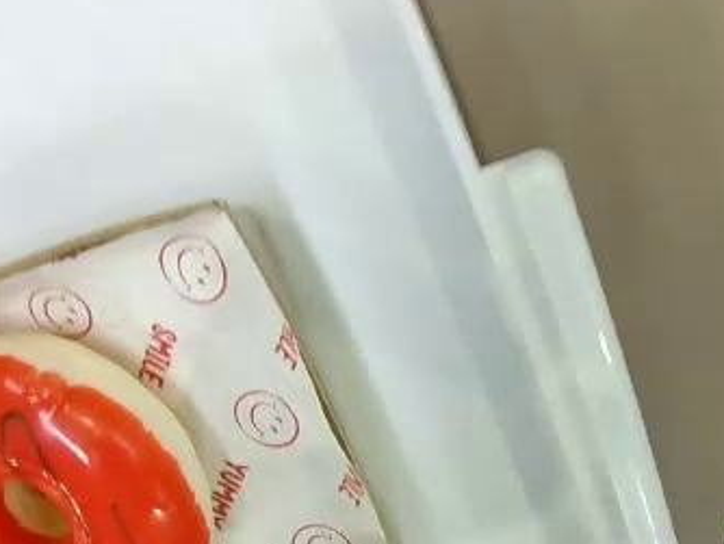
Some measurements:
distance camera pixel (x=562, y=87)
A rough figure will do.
About 0.16 metres
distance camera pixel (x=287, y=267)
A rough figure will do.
About 0.18 metres
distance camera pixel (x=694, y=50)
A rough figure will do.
About 0.16 metres
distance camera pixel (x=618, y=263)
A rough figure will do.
About 0.17 metres
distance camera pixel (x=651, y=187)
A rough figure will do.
About 0.17 metres
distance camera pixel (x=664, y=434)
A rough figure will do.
About 0.18 metres
